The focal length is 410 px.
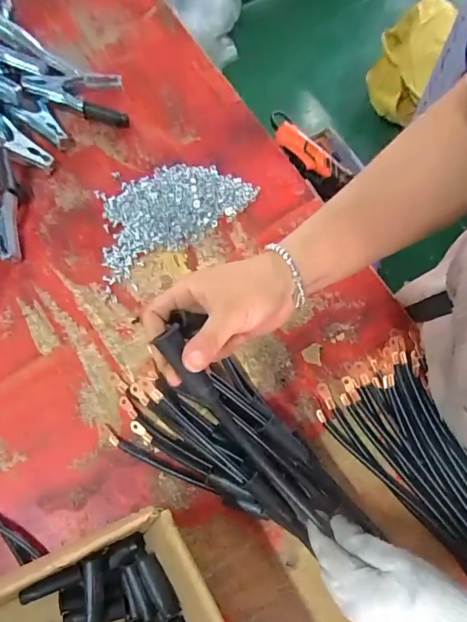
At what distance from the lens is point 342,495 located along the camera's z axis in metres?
0.415

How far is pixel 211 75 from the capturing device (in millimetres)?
768

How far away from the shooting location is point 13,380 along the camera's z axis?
20.91 inches

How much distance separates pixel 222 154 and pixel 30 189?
11.06 inches

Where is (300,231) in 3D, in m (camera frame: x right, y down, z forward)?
(0.053, -0.051, 0.347)

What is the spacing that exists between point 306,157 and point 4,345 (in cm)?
75.3

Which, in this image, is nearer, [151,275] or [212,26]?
[151,275]

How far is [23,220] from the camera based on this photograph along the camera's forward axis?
647 mm

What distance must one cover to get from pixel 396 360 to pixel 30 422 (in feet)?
1.527

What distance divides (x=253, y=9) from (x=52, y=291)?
2016 mm

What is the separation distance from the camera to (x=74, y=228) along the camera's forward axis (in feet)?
2.105

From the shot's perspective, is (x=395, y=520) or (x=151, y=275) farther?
(x=151, y=275)

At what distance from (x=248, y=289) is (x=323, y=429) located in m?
0.264

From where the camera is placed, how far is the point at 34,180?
0.673m

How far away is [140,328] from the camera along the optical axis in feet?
1.861

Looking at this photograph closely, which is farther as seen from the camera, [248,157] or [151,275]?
[248,157]

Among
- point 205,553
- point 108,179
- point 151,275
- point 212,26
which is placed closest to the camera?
point 205,553

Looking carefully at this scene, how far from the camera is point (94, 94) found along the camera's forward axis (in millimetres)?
735

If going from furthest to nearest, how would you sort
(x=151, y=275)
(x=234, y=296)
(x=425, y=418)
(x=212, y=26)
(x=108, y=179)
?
(x=212, y=26), (x=108, y=179), (x=151, y=275), (x=425, y=418), (x=234, y=296)

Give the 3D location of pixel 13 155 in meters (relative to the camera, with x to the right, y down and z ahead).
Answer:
(-0.302, -0.189, 0.662)

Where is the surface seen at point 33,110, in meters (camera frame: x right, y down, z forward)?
(-0.293, -0.267, 0.728)

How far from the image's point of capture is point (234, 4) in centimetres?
200.8

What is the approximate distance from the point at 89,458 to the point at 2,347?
19.4 centimetres
